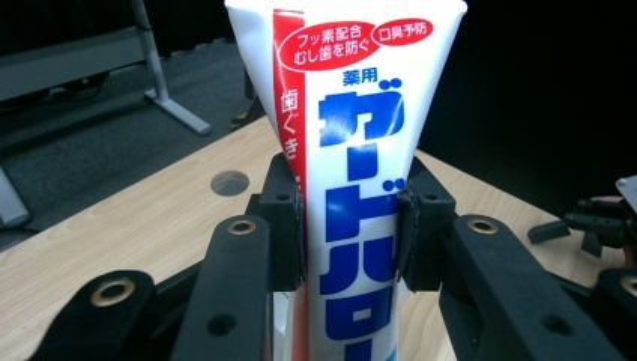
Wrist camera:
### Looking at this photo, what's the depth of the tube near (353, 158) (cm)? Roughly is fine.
8 centimetres

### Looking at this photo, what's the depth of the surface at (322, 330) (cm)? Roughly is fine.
9 centimetres

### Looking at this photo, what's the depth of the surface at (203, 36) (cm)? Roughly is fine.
225 centimetres

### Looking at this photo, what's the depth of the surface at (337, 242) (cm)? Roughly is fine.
9 centimetres

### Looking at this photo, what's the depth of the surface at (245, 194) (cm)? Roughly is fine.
42 centimetres

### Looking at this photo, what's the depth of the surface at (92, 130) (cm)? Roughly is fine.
149 centimetres

